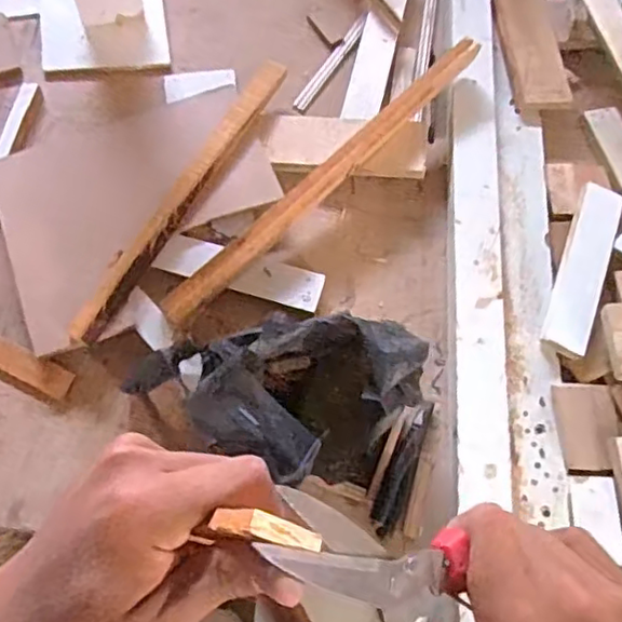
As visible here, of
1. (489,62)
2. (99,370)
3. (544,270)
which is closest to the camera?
(99,370)

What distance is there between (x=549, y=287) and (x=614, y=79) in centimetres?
31.9

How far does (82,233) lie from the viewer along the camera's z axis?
2.485 feet

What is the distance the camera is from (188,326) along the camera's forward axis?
71.2cm

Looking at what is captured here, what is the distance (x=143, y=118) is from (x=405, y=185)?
329 millimetres

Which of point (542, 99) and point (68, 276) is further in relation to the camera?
point (542, 99)

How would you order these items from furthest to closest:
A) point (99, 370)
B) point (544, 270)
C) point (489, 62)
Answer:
point (489, 62) > point (544, 270) > point (99, 370)

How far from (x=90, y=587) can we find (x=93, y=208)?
0.59 meters

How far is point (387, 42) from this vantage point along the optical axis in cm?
89.6

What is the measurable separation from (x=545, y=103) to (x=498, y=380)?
1.229 ft

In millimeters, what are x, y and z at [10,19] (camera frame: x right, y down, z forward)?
(-397, -385, 892)

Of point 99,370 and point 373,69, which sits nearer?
point 99,370

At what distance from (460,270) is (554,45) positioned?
1.223ft

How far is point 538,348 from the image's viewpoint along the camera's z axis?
73.5 cm

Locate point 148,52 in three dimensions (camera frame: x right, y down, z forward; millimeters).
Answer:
(-214, -340, 886)

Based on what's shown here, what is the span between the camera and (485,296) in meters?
0.74

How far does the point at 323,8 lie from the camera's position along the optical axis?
3.080ft

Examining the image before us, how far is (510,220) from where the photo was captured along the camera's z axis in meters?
0.80

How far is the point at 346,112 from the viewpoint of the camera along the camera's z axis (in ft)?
2.78

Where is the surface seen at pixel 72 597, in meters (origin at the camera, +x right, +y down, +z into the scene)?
(-0.086, 0.103, 0.248)

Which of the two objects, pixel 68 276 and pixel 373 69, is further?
pixel 373 69

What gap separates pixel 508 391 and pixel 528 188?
260 millimetres

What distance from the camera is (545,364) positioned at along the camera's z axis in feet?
2.39
